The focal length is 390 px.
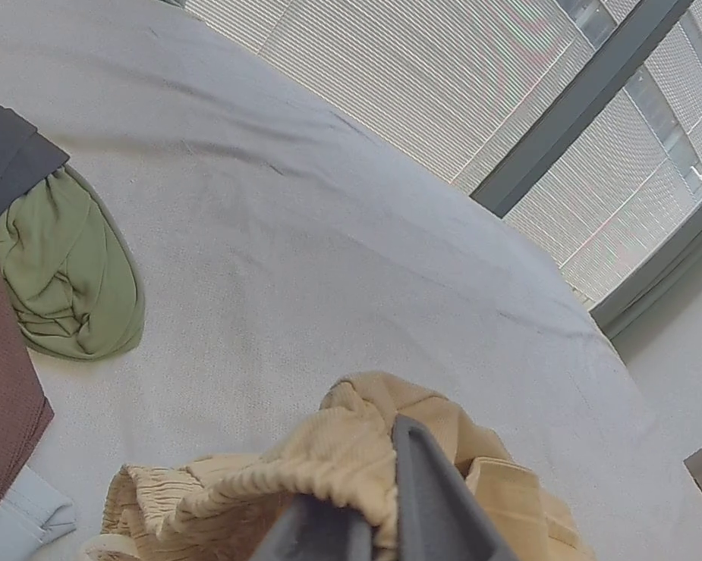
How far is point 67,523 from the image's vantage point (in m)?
0.163

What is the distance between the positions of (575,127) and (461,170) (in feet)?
1.526

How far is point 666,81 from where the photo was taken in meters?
1.159

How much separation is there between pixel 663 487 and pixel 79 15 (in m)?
1.373

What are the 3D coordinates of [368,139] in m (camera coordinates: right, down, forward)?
(0.046, -0.387, 1.040)

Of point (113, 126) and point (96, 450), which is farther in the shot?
point (113, 126)

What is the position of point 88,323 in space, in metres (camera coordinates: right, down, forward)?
(-0.168, 0.032, 0.230)

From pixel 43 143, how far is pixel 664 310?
91.93 inches

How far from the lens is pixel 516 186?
137.7cm

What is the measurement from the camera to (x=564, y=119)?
1.248m

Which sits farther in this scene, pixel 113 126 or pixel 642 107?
pixel 642 107

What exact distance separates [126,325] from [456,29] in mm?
1280

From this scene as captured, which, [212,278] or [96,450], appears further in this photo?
[212,278]

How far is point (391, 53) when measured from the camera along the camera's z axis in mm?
1113

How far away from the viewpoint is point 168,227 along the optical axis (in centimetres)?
34.9

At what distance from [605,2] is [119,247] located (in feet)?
5.425

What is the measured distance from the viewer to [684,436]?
1.432m

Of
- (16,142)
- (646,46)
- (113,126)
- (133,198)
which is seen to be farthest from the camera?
(646,46)

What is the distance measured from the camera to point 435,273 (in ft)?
2.200

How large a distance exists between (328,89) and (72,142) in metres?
0.999

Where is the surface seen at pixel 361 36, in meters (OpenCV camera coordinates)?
(0.026, -0.746, 1.062)

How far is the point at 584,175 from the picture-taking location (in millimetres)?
1413

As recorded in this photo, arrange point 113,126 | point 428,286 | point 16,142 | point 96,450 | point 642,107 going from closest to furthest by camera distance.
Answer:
point 96,450
point 16,142
point 113,126
point 428,286
point 642,107
